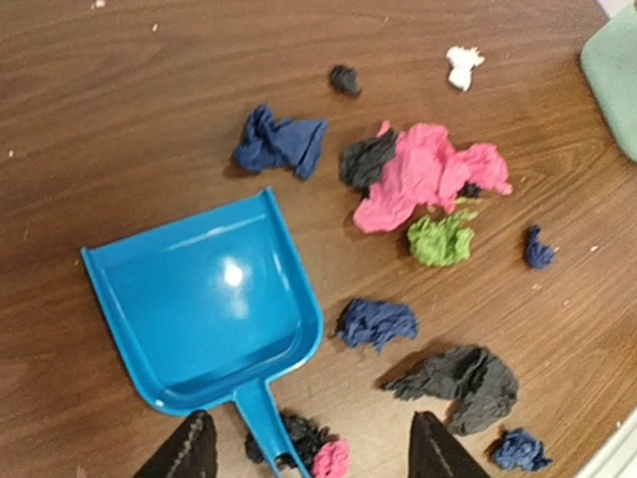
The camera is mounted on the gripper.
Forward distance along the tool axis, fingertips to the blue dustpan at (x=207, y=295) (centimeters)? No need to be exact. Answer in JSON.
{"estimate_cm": 15}

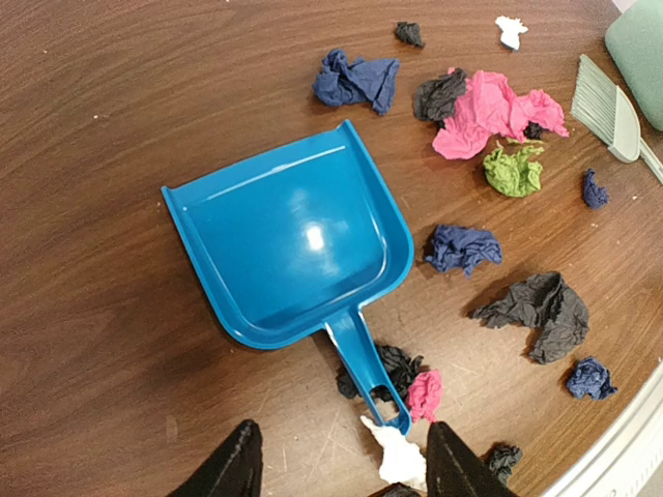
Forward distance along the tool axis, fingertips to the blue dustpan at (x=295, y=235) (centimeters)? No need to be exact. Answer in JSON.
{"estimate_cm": 13}

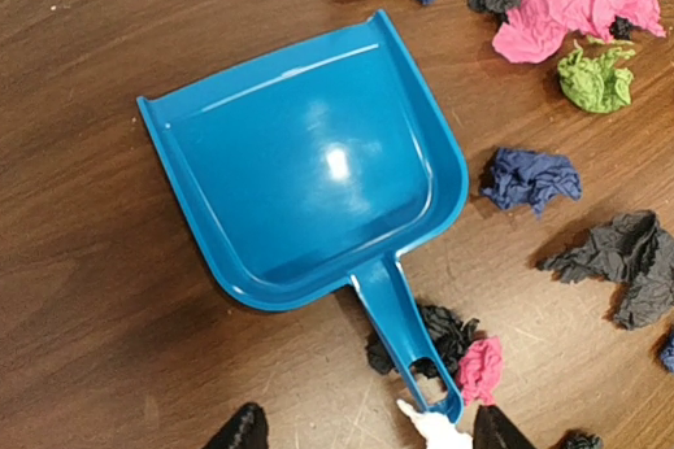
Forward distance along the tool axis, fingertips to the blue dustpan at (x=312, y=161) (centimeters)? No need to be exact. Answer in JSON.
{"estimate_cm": 12}

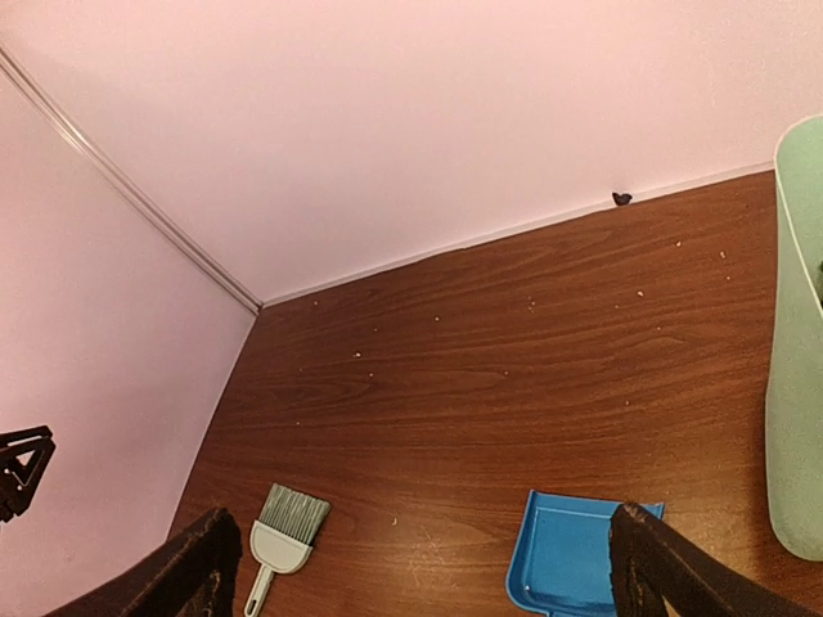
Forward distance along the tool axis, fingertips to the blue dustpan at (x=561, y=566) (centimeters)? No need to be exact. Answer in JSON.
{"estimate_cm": 14}

